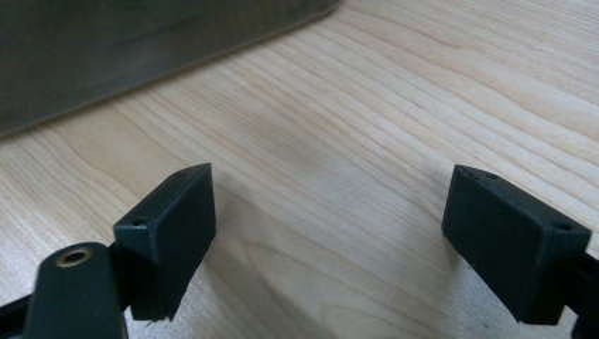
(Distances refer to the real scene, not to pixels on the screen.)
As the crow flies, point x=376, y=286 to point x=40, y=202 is 11.8 cm.
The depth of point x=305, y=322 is 8.9 cm.
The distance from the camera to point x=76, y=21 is 10.4 cm.
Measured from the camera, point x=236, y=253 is 9.9 cm away.
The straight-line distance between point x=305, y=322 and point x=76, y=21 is 12.4 cm.
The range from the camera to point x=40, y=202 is 10.7 cm.
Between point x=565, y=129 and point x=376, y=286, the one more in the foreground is point x=376, y=286.
